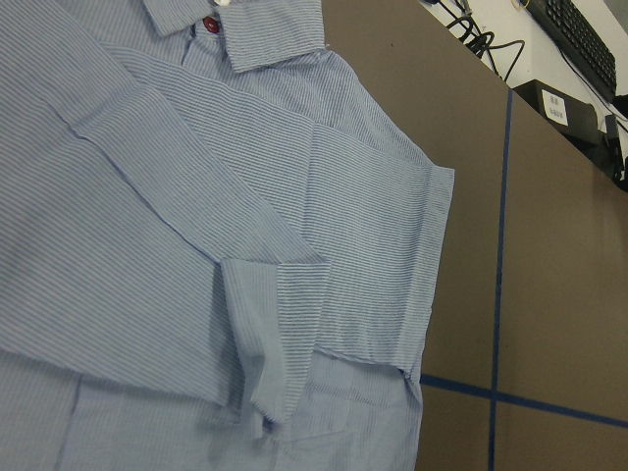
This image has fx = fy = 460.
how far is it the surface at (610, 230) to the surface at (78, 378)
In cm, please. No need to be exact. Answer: 80 centimetres
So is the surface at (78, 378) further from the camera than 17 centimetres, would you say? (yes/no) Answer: yes
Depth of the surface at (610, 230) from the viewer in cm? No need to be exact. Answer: 75 centimetres
